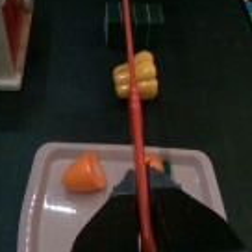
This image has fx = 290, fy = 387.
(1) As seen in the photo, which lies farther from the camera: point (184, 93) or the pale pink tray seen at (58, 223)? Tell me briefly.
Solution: Looks like point (184, 93).
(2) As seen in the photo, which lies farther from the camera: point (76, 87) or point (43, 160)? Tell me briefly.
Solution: Looks like point (76, 87).
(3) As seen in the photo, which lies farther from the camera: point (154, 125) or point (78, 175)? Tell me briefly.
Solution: Looks like point (154, 125).
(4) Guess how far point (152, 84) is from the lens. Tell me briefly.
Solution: Roughly 15.8 inches from the viewpoint.
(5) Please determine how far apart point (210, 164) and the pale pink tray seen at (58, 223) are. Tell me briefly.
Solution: Roughly 7.5 inches in a straight line.
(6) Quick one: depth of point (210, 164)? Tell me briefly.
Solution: Maybe 14.4 inches.
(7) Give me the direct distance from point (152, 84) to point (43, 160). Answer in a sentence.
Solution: I'd say 6.4 inches.
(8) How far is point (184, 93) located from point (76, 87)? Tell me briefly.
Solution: Straight line: 6.1 inches.
